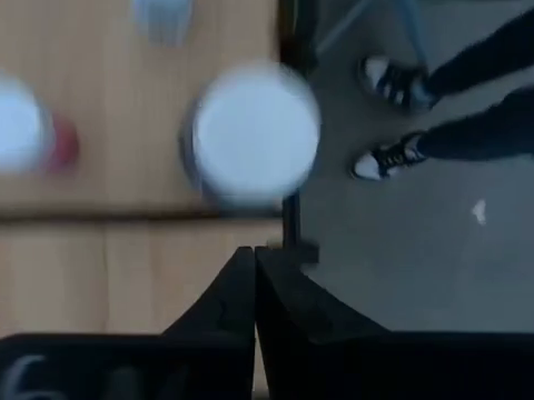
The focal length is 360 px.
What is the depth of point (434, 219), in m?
1.188
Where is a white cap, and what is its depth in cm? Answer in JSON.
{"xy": [257, 120], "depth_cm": 17.2}
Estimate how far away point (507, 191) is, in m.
1.220
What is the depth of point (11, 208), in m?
0.243
